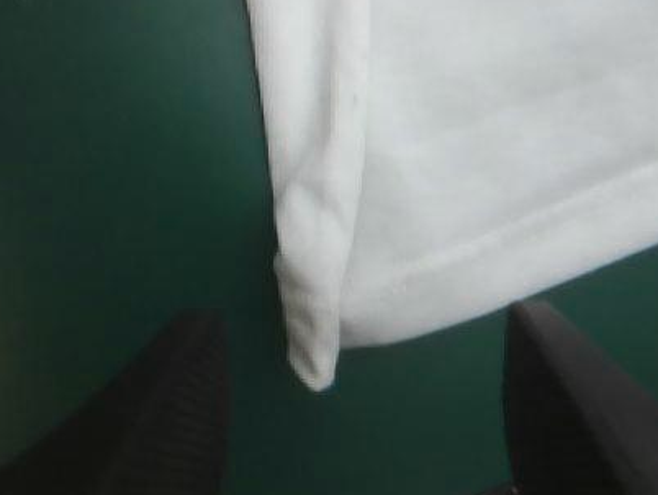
Looking through the camera, the white cloth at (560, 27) is about 0.223 meters away.
For the fingers to line up with the white cloth, the hand should shift 0.055 meters right.
The end-effector-frame vertical offset from the gripper line to the white cloth comes out to 0.025 meters up.
